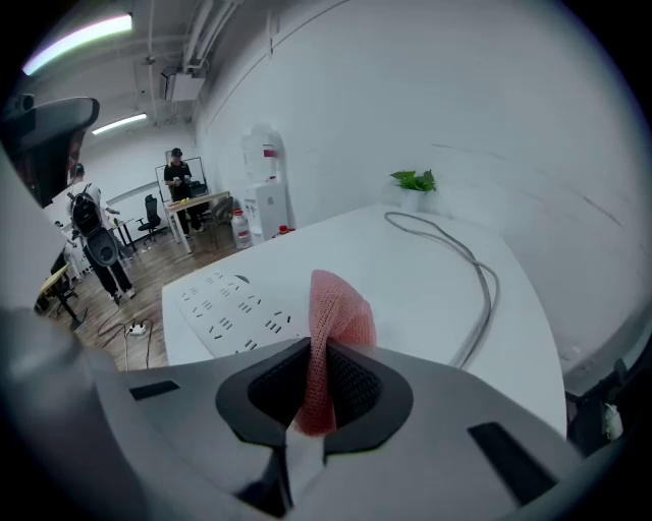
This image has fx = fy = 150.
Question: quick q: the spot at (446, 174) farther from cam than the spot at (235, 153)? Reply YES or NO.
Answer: NO.

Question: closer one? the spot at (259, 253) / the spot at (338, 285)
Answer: The spot at (338, 285).

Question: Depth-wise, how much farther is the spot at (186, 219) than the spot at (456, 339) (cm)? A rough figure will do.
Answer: Approximately 247cm.

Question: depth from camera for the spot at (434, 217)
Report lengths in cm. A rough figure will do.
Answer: Approximately 58cm.

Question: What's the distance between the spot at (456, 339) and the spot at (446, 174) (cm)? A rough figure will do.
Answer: Approximately 72cm.

